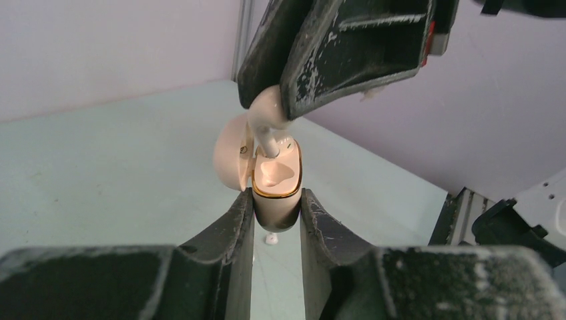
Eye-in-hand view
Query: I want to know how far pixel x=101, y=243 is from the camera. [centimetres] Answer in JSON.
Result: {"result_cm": 36}
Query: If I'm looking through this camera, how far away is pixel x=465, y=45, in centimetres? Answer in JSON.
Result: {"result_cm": 57}
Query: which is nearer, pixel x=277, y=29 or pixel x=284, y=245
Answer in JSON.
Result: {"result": "pixel x=277, y=29"}
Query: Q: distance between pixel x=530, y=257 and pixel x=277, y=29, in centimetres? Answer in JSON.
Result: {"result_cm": 9}
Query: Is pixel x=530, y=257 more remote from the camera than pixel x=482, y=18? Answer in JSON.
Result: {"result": false}
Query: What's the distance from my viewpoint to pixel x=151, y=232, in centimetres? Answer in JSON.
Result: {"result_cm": 39}
